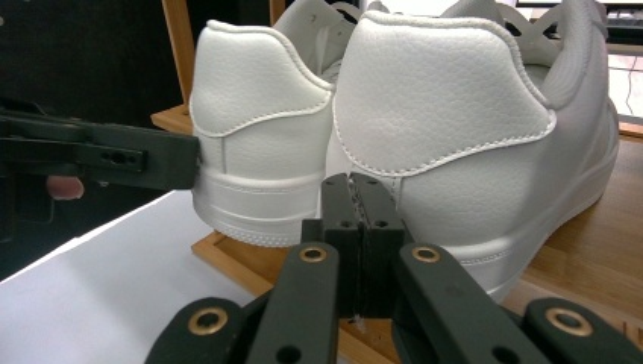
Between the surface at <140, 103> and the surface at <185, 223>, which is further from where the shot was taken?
The surface at <140, 103> is the more distant one.
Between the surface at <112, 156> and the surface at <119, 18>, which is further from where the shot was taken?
The surface at <119, 18> is the more distant one.
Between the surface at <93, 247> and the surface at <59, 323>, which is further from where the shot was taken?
The surface at <93, 247> is the more distant one.
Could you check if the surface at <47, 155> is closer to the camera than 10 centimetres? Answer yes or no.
no
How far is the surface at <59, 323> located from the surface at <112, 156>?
About 32.4 centimetres apart.
